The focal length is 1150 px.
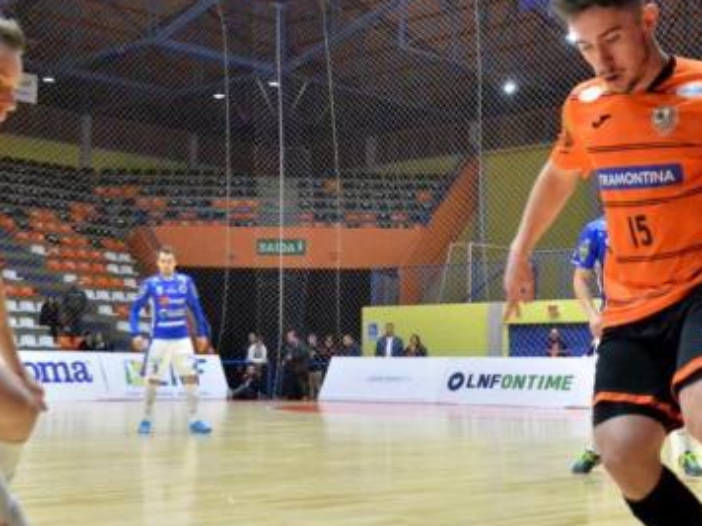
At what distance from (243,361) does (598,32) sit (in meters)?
19.6

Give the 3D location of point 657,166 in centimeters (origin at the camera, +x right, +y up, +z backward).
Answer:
(79, 25, -299)

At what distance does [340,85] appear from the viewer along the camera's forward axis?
21031mm

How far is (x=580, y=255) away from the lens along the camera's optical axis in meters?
7.80

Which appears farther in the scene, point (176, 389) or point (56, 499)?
point (176, 389)

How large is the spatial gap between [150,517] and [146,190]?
69.4ft

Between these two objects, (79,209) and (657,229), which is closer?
(657,229)

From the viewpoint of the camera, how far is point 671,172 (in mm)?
2977

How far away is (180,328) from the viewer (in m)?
11.9

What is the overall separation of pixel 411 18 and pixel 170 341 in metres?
8.55

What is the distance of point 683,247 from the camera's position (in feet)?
9.75

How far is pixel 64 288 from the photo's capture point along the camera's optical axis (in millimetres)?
23003

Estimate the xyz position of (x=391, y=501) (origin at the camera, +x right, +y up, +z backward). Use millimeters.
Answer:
(202, -1199, -5766)

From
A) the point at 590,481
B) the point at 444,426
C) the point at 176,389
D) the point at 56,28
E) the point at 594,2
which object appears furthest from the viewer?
the point at 56,28

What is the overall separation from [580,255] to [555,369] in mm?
9826

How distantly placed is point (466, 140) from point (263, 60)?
20.9 feet

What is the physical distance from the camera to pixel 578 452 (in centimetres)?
913

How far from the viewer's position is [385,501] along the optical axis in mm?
5769

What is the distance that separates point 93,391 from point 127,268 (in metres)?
7.40

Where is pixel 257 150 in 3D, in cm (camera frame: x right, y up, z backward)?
(-166, 198, -2029)

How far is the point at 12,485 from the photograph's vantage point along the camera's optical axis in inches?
243

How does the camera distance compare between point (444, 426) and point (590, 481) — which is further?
point (444, 426)

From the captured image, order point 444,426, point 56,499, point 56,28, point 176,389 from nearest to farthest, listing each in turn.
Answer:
point 56,499 → point 444,426 → point 176,389 → point 56,28
